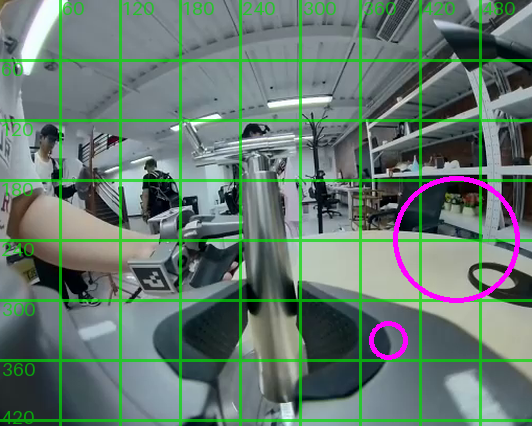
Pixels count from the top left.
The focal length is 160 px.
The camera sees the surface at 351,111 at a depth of 3.3 m.
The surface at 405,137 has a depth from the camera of 1.3 m.
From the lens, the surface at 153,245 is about 0.2 m away.
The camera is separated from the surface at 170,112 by 2.8 m.
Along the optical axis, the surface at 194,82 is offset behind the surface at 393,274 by 1.7 m.
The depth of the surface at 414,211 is 1.0 m.
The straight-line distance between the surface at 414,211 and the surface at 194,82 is 3.4 m.
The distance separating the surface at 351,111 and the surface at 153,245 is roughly 4.7 m.
